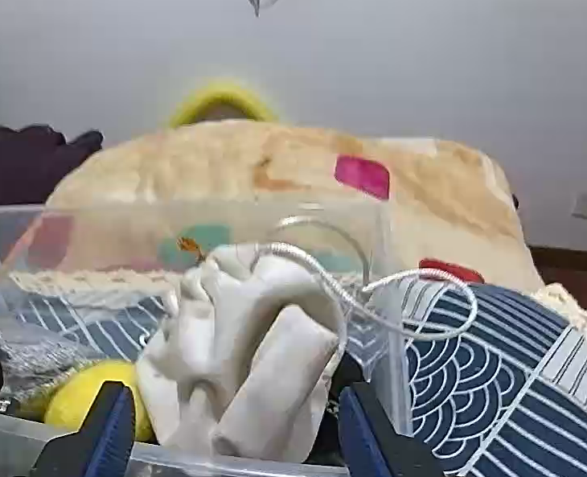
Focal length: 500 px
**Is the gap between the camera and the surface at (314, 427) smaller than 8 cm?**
No.

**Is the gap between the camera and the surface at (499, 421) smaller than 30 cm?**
Yes.

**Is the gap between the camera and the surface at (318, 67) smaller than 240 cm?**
Yes.

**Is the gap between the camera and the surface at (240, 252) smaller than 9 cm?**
No.

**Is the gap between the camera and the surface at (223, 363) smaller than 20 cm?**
Yes.

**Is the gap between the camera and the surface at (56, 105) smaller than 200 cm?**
Yes.

